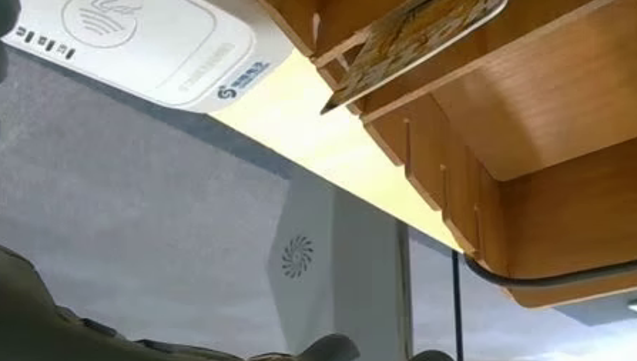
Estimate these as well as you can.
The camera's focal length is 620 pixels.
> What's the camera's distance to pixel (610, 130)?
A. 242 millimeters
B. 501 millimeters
A
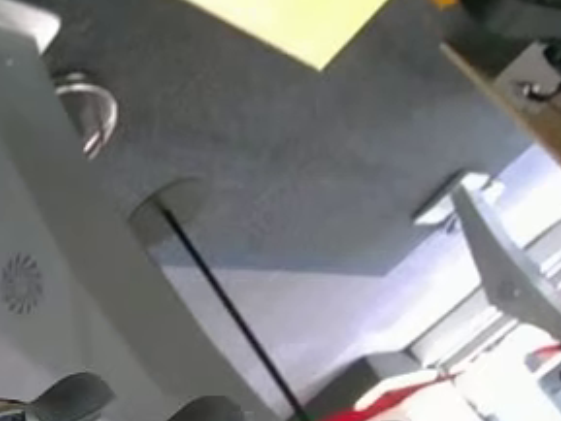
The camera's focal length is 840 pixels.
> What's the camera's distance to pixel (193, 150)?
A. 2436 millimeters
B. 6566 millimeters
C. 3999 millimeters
A
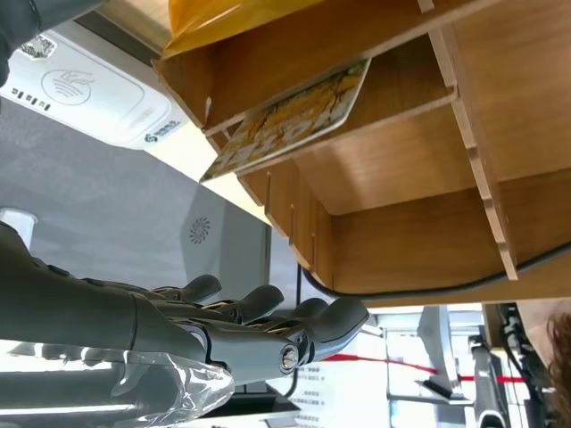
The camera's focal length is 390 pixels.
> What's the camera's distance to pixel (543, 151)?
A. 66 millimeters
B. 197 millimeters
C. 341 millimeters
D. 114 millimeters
B
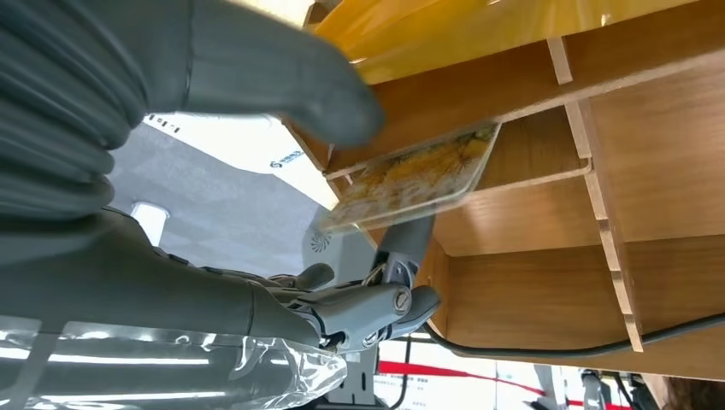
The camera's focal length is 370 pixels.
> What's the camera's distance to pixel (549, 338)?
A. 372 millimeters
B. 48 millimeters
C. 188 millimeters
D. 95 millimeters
C
